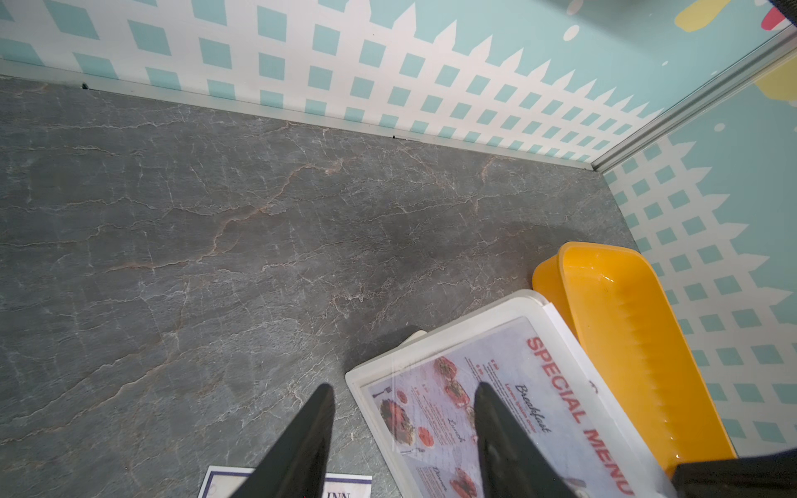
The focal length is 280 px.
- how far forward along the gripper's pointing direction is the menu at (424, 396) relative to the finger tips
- The menu at (424, 396): 7.7 centimeters.
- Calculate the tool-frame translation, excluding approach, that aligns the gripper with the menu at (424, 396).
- Go 1.8 centimeters to the right and 10.7 centimeters down.
